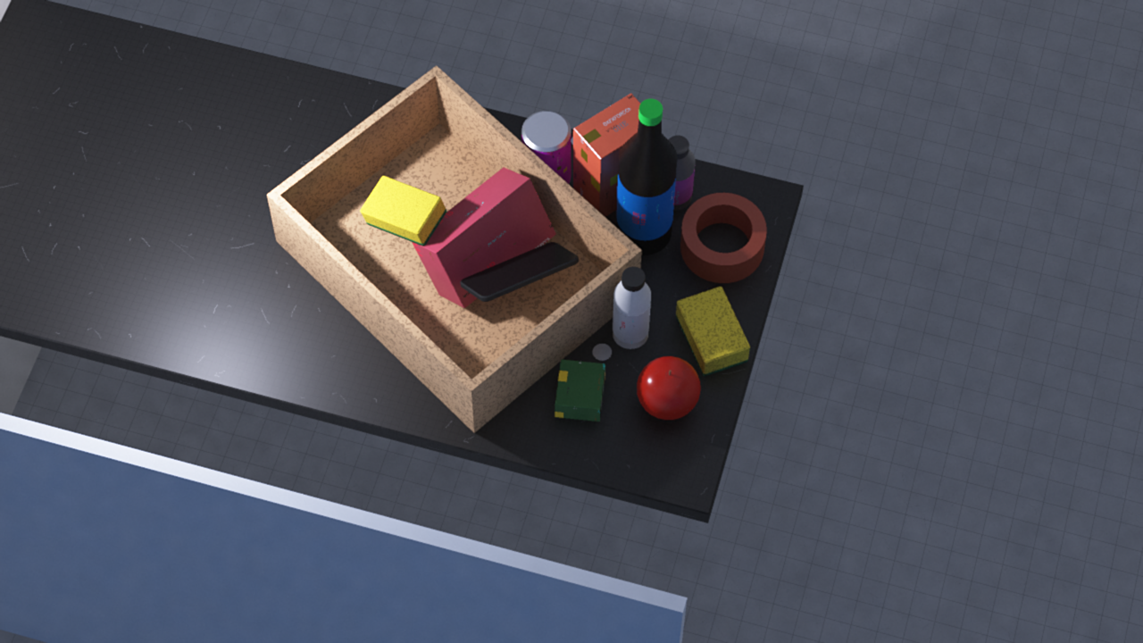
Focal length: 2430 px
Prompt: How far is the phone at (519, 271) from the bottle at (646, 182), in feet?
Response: Roughly 0.7 ft.

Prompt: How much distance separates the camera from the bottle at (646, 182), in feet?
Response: 10.3 ft or so.

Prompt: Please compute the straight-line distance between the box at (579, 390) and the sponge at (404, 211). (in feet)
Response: About 1.1 ft, straight-line.

